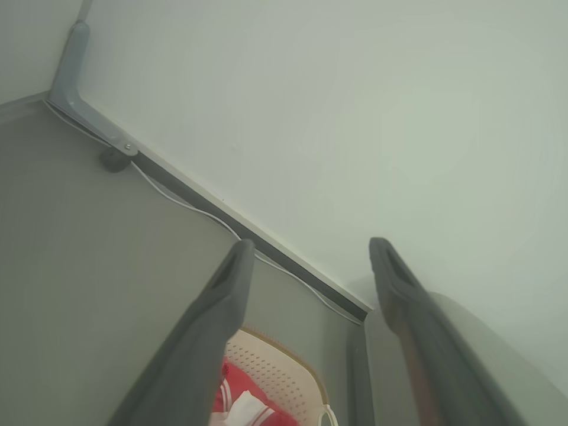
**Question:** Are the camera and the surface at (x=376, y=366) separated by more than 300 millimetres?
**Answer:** Yes

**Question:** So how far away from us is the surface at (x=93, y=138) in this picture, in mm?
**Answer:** 741

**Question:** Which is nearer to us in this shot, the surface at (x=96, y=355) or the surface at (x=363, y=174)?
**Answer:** surface at (x=96, y=355)

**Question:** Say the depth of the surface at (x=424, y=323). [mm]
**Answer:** 67

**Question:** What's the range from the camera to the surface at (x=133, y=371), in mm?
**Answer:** 486

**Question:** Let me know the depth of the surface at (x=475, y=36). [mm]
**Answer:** 505

